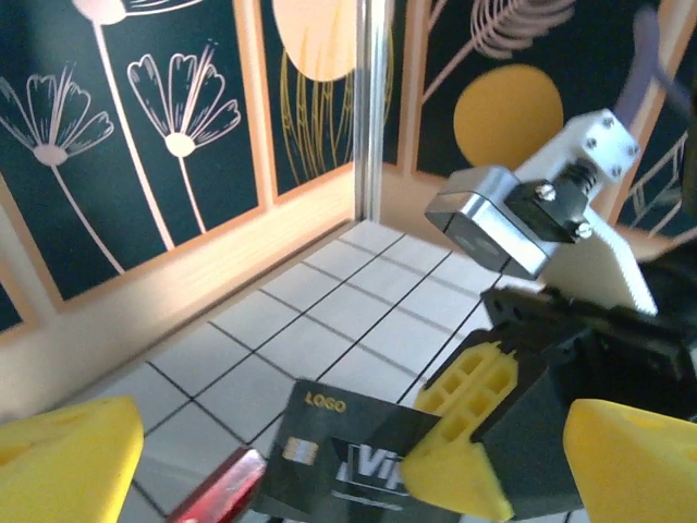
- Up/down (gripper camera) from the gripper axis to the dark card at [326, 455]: down
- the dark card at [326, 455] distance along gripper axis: 1.7 in
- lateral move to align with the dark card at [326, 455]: 0.4 in left
